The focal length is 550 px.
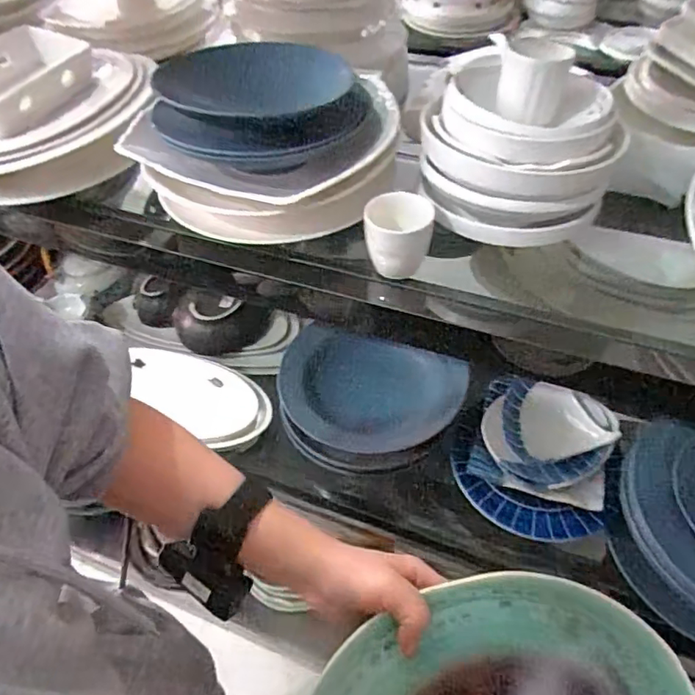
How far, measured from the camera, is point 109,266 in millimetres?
919

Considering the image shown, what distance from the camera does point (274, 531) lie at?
377mm

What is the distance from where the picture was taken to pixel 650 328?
951mm

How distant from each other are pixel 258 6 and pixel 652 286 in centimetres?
74.4

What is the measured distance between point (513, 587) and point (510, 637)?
0.034m

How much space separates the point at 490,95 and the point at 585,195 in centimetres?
14.2

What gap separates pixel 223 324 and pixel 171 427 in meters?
0.544

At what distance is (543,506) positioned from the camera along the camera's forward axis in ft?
2.332

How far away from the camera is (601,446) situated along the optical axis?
686 mm

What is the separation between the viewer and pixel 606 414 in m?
0.707

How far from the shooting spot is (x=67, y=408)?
304mm

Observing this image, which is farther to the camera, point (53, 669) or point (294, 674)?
point (294, 674)

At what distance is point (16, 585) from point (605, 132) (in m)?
0.560

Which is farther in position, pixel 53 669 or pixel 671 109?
pixel 671 109

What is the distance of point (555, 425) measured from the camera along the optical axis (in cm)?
71.3

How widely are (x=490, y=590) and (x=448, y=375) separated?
1.441 ft

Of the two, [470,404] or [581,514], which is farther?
[470,404]

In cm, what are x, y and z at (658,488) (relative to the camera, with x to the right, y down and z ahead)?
(37.6, 17.1, 65.9)

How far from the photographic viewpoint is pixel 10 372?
27.2cm

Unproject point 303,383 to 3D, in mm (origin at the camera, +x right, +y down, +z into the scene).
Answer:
(-65, 53, 812)

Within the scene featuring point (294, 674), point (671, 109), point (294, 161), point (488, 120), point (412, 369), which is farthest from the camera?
point (294, 674)

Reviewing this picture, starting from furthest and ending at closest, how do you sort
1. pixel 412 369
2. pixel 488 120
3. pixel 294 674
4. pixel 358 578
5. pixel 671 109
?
pixel 294 674, pixel 412 369, pixel 671 109, pixel 488 120, pixel 358 578

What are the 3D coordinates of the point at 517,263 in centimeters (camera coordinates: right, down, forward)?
(30.7, -15.2, 98.4)
